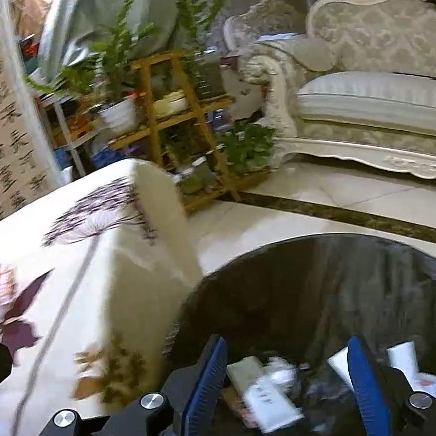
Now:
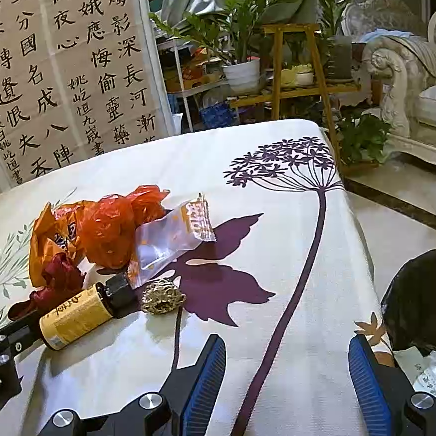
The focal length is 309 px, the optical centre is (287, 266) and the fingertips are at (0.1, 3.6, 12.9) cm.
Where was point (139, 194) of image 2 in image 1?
out of view
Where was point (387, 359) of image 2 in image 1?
[88, 384]
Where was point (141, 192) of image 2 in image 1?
out of view
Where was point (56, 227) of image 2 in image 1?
out of view
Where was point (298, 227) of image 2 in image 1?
[72, 274]
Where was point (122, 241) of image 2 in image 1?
out of view
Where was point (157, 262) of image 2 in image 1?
out of view
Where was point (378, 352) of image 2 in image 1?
[83, 378]
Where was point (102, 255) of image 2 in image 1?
out of view
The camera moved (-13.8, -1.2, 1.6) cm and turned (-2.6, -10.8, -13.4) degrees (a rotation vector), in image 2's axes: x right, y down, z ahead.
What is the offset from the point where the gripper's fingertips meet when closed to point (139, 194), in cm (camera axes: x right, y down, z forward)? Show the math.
Match in image 1: out of view, so can't triangulate
Depth by eye ≈ 21.3 cm
Right of the camera ≈ -11.4 cm
Down from the camera ≈ -5.5 cm
From the fingertips = (right, down, depth) - fingertips = (-11.4, -5.5, 21.3) - (0.1, 3.6, 12.9) = (-11.5, -9.1, 8.4) cm
Is that point where the fingertips would close? no
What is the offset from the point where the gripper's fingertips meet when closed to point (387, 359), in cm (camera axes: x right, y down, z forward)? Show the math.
Match in image 1: (88, 384)
Lens distortion: too large to triangulate
Depth by eye ≈ 13.9 cm
Right of the camera ≈ 4.8 cm
Down from the camera ≈ 4.5 cm
From the fingertips = (right, down, depth) - fingertips = (4.8, 4.5, 13.9) - (0.1, 3.6, 12.9) = (4.7, 0.9, 1.0) cm
Is that point where the fingertips would close? maybe
